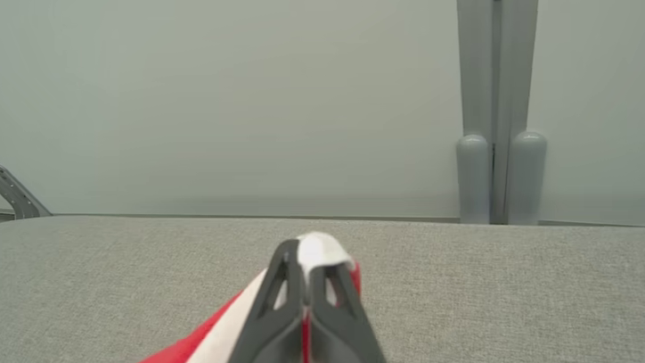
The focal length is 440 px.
Q: Guess how far the surface at (505, 185) is from the lens.
1. 1185 mm
2. 587 mm
3. 2392 mm
A: 2
Q: Taking 160 mm as the threshold, is the surface at (344, 325) beyond it from the camera?
1. Yes
2. No
A: 2
Q: Give me the direct distance from the surface at (344, 325) to the surface at (122, 85).
1. 239 mm
2. 146 mm
3. 390 mm
4. 636 mm
A: 4
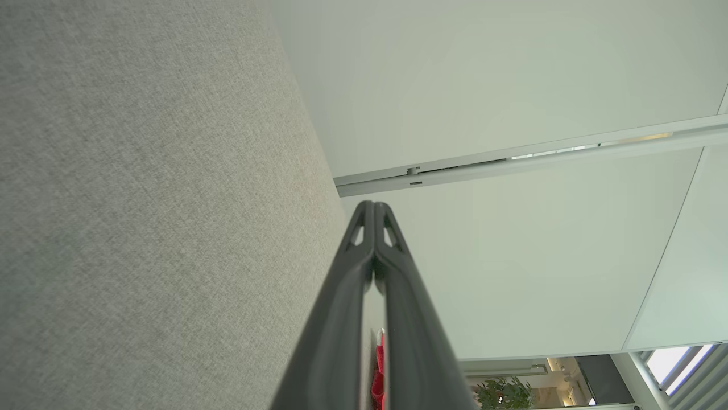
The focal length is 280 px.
Q: Guess how far the surface at (606, 88) is from the lens.
1. 611 mm
2. 2934 mm
3. 6429 mm
4. 1339 mm
A: 1
Q: Taking 400 mm as the threshold, is the surface at (445, 85) beyond it from the camera?
1. Yes
2. No
A: 1
Q: Give me the direct distance from the surface at (222, 70) to the surface at (162, 309).
1. 164 mm
2. 107 mm
A: 1
